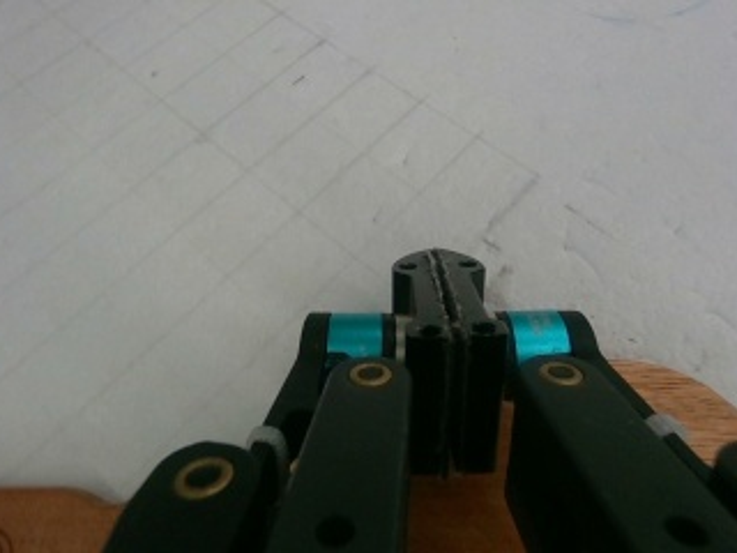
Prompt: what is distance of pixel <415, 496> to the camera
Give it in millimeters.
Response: 83 mm

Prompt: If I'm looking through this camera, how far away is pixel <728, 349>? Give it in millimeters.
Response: 104 mm

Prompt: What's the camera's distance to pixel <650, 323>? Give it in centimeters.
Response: 10.7 cm

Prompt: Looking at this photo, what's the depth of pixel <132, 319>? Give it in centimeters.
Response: 11.6 cm

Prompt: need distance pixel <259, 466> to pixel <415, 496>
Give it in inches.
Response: 1.4 in

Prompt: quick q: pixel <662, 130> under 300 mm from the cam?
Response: Yes

